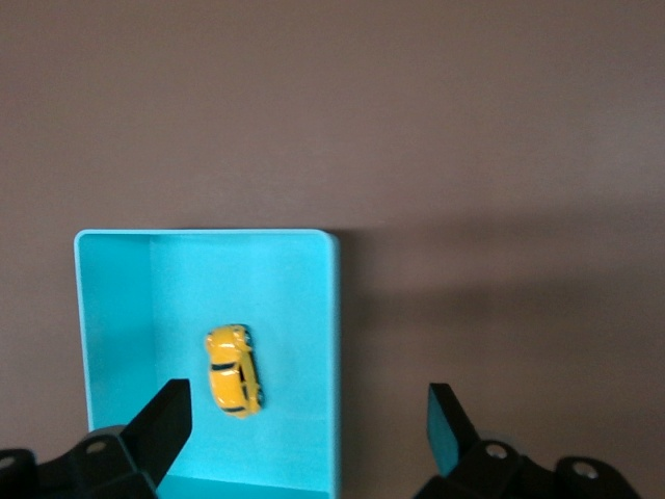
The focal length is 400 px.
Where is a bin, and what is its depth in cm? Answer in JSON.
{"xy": [330, 313], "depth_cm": 34.5}
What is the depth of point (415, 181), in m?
0.415
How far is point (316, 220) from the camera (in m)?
0.434
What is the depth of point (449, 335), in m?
0.426
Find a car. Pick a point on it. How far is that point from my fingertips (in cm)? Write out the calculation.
Where the fingertips would meet: at (310, 406), depth ≈ 16.4 cm
Car: at (231, 370), depth ≈ 43.2 cm
Forward = object depth − fingertip depth = 43.2 − 16.4 = 26.8 cm
Right of the fingertips ≈ -10.2 cm
Down from the fingertips ≈ 6.3 cm
Distance = √(forward² + right² + down²) = √(26.8² + (-10.2)² + 6.3²) = 29.4 cm
